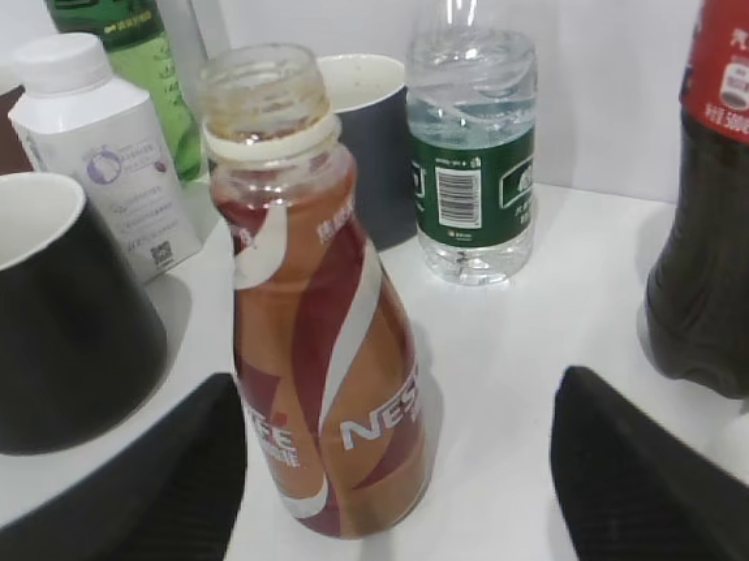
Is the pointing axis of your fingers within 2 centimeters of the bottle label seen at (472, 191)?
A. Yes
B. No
B
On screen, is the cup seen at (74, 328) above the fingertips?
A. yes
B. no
A
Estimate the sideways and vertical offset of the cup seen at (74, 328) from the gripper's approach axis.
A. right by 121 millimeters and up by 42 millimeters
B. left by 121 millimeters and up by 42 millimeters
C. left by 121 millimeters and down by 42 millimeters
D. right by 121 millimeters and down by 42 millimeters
C
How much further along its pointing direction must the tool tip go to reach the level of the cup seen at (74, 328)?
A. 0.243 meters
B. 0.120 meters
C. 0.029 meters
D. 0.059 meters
B
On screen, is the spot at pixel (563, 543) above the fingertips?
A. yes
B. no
B
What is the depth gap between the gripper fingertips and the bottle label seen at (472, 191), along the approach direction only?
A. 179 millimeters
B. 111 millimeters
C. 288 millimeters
A
